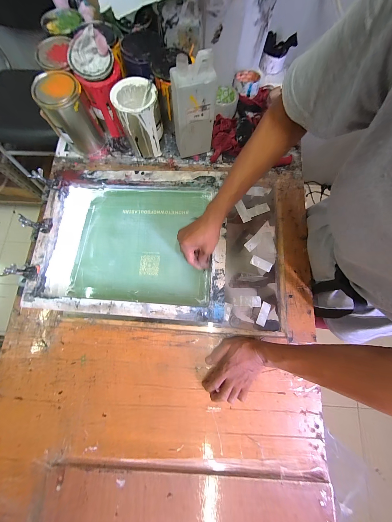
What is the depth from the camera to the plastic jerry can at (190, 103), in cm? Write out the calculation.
Edge pixels: (200, 50), (206, 153)
True size parallel to the image plane ~ 26.0 cm
Apparent size = sqrt((206 - 200)**2 + (153 - 50)**2) = 103 px
Focal length ~ 190 px
Distance from the camera = focal length * true size / apparent size = 190 * 26.0 / 103 = 48.0 cm
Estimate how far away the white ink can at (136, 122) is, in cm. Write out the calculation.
Edge pixels: (131, 76), (145, 158)
True size parallel to the image plane ~ 22.4 cm
Apparent size = sqrt((145 - 131)**2 + (158 - 76)**2) = 83 px
Distance from the camera = focal length * true size / apparent size = 190 * 22.4 / 83 = 51.3 cm
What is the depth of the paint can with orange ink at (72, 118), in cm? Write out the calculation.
Edge pixels: (39, 73), (97, 155)
True size parallel to the image plane ~ 27.3 cm
Apparent size = sqrt((97 - 39)**2 + (155 - 73)**2) = 100 px
Distance from the camera = focal length * true size / apparent size = 190 * 27.3 / 100 = 51.9 cm
